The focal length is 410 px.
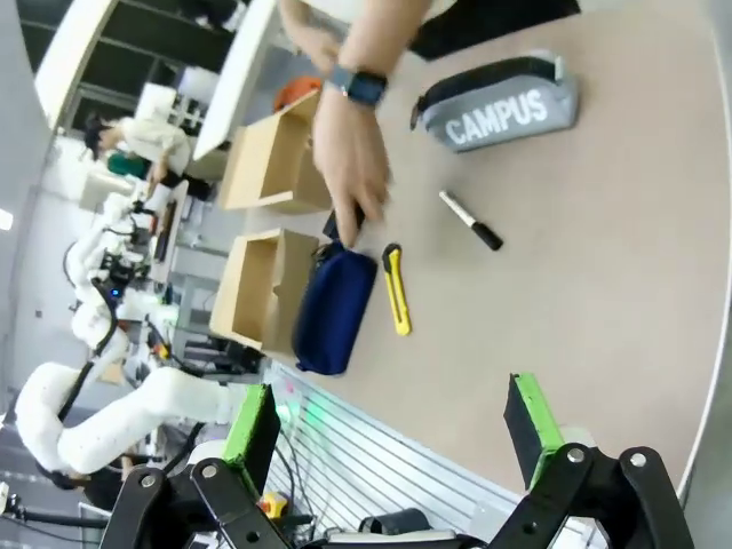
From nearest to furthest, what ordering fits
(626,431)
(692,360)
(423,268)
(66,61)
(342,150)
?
(692,360)
(626,431)
(342,150)
(423,268)
(66,61)

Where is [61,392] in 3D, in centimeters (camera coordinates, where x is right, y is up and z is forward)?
(-76.2, -27.4, 81.3)

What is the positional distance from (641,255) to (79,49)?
263.54 inches

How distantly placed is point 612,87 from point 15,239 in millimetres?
6007

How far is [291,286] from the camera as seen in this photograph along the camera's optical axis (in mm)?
801

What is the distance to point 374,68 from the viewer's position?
0.397 m

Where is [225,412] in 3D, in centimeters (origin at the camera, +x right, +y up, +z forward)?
(-36.1, -33.1, 98.9)

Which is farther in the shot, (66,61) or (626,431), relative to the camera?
(66,61)

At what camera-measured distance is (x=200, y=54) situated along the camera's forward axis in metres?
5.460

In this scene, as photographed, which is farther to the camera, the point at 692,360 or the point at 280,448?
the point at 280,448

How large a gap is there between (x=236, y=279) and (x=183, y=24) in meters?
6.303

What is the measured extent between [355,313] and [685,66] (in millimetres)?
583

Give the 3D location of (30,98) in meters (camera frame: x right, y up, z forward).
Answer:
(-3.624, 1.982, 3.081)

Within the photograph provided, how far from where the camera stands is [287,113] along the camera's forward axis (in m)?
0.916

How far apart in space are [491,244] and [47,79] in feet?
20.960

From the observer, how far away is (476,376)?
477 millimetres

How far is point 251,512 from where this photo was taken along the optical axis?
7.8 cm

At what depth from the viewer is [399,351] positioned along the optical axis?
59.3cm

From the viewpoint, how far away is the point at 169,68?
17.452ft

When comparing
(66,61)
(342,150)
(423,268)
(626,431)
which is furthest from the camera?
(66,61)

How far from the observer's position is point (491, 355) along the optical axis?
1.530ft

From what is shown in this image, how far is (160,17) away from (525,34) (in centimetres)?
667.2

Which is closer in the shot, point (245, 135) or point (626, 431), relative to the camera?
point (626, 431)
